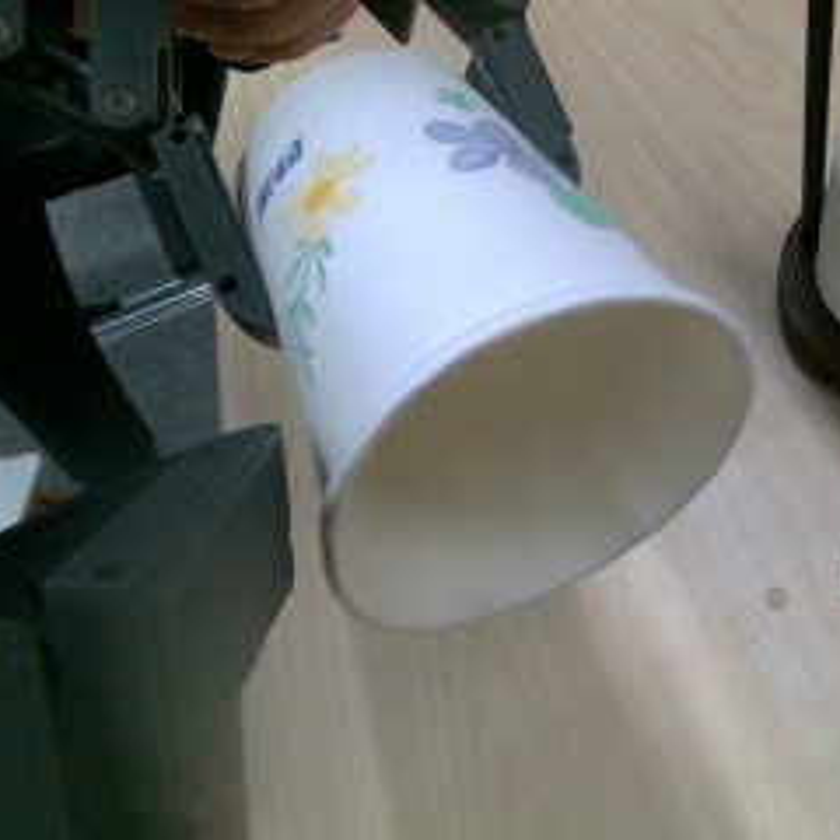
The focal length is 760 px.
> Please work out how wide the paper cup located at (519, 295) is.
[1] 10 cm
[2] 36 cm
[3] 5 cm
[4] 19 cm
[3]
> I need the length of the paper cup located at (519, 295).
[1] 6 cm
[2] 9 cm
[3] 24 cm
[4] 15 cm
[2]
